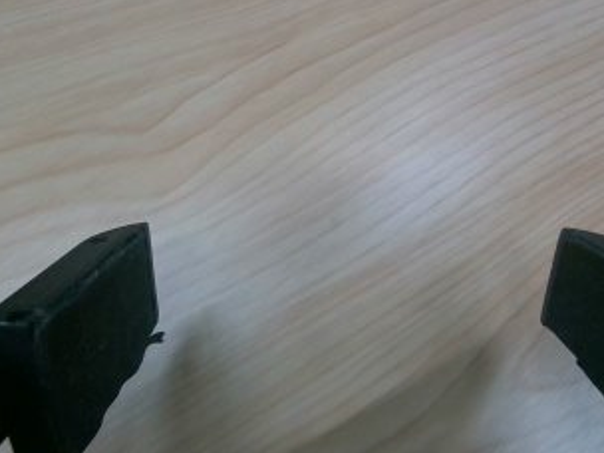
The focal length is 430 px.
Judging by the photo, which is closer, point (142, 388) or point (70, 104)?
point (142, 388)

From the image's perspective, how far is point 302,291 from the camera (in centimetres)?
11.4

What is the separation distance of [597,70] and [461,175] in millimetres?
74

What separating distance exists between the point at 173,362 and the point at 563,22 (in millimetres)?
184

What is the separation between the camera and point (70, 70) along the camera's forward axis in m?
0.15

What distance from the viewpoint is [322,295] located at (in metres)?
0.11

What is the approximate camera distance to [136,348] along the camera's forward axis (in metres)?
0.08

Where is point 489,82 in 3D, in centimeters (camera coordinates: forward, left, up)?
(15.0, -6.6, 5.0)

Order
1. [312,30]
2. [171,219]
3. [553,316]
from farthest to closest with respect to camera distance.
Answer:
[312,30] > [171,219] > [553,316]

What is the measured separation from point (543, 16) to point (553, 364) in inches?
5.31

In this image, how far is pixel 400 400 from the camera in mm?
102

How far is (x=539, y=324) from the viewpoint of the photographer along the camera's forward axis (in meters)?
0.11

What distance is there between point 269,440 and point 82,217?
7.9 cm

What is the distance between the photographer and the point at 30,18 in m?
0.16

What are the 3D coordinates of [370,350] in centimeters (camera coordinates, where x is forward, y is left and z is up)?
(10.7, -1.7, -3.1)

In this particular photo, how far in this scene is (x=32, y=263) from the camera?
117 millimetres

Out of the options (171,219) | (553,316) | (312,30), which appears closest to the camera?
(553,316)

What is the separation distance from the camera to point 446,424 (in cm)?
10.0

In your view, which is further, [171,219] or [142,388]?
[171,219]

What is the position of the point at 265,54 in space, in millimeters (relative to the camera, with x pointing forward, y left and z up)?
(155, 13, 61)

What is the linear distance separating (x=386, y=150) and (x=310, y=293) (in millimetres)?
53

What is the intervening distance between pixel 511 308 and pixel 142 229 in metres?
0.09

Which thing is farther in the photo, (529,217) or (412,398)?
(529,217)
